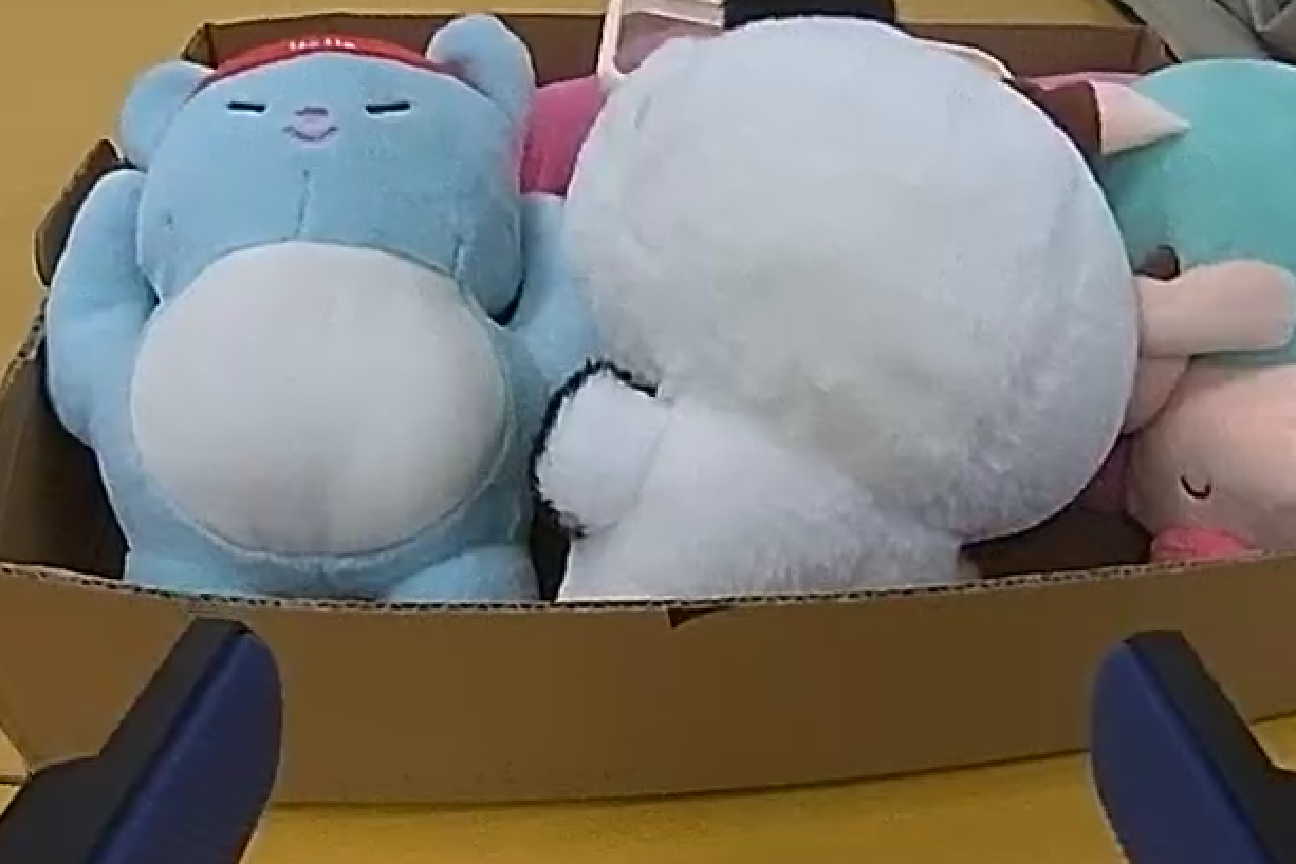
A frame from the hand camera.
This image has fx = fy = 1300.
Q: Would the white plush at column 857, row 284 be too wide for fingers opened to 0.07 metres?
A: yes
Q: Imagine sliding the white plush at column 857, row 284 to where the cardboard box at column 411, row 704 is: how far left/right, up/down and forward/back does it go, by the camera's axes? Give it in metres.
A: left: 0.104 / down: 0.100 / back: 0.002
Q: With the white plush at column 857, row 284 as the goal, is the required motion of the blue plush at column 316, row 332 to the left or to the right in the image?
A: right
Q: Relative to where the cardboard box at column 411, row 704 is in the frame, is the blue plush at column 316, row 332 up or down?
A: up
